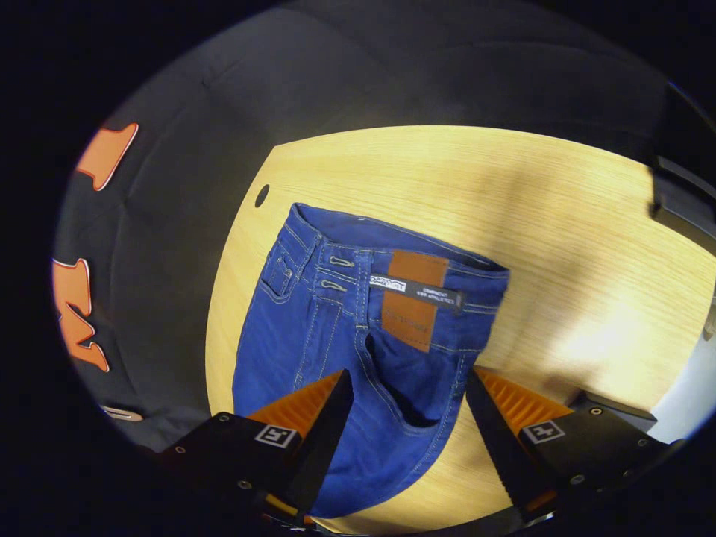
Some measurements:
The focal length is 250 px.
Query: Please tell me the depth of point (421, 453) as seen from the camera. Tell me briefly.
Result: The range from the camera to point (421, 453) is 11.4 cm.
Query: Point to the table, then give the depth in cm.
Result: (558, 247), 10.1 cm
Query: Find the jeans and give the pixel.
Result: (327, 328)
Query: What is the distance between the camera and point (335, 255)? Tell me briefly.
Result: Point (335, 255) appears at a camera distance of 19.2 cm.
